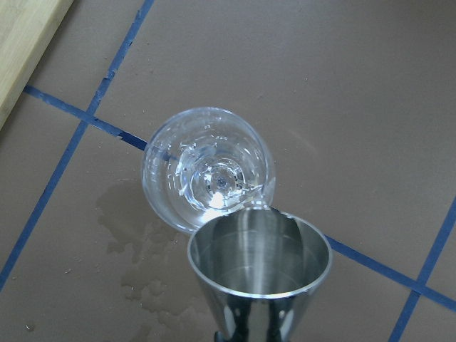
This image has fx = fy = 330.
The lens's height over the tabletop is 0.36 meters.
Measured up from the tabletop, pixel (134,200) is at 0.00 meters.
